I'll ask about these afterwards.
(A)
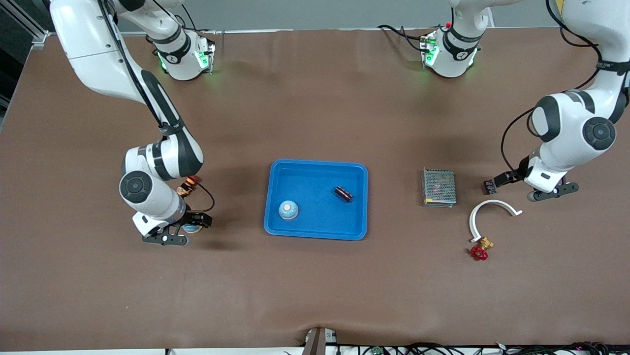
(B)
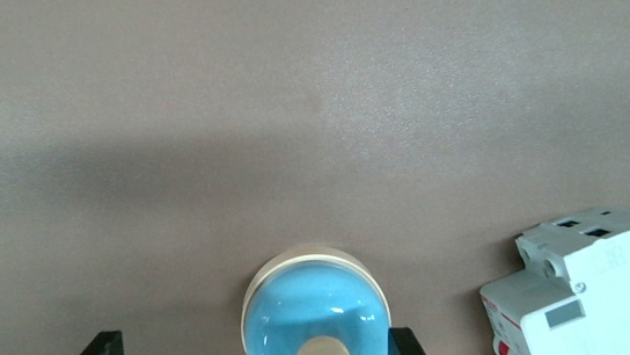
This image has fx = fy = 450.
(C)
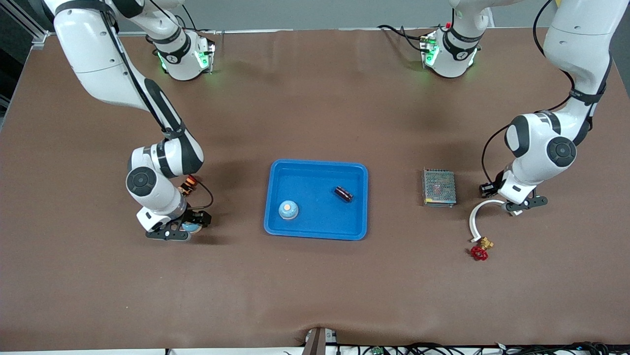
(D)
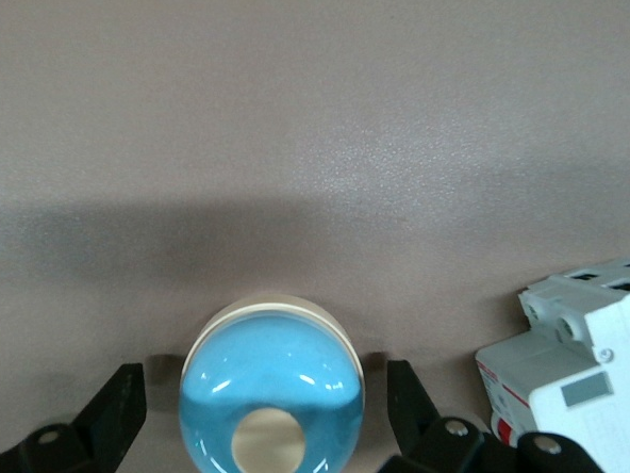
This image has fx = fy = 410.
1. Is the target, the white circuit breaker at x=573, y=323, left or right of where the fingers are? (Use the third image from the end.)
Right
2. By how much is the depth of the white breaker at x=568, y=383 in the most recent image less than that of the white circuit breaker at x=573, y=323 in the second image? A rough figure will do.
48 millimetres
